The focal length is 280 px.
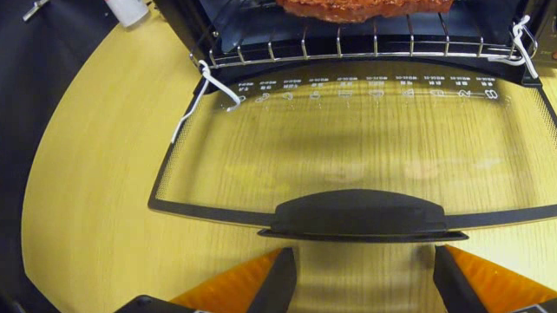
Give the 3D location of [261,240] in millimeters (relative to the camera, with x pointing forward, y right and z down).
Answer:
(190, -14, 66)

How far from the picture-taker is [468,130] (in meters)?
0.17

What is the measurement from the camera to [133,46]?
16.35 inches

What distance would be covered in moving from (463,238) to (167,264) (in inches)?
8.86

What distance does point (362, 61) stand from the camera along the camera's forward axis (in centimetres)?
22.4

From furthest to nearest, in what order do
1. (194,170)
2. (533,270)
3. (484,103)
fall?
(194,170), (484,103), (533,270)

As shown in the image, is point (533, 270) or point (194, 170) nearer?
point (533, 270)

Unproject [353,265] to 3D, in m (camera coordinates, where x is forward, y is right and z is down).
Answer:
(0.159, 0.042, 0.078)

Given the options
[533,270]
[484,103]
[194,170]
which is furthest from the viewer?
[194,170]

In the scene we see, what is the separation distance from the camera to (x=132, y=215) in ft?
0.81

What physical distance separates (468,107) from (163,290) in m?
0.30

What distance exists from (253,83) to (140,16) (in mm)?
367

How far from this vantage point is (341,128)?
0.20 m

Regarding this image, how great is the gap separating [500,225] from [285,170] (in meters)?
0.15

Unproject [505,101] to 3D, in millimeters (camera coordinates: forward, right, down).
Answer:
(162, 169, -48)

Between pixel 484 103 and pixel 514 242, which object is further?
pixel 484 103

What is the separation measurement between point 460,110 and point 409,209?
9.3 centimetres

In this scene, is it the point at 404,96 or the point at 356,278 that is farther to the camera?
the point at 404,96

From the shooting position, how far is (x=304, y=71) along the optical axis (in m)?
0.24

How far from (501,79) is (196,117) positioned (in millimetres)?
273

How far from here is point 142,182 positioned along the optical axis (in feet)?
0.84

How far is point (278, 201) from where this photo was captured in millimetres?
196

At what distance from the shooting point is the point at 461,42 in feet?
0.49
